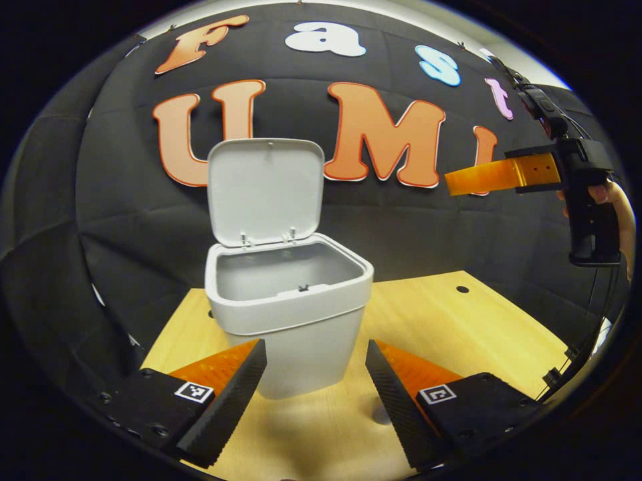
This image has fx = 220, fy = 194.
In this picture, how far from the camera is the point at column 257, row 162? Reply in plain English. That's 13.1 in.
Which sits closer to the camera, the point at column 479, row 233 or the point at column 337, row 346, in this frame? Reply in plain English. It looks like the point at column 337, row 346 is nearer.
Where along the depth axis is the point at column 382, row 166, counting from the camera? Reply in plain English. About 21.1 in from the camera.
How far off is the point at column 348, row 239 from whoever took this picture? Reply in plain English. 25.3 in from the camera.
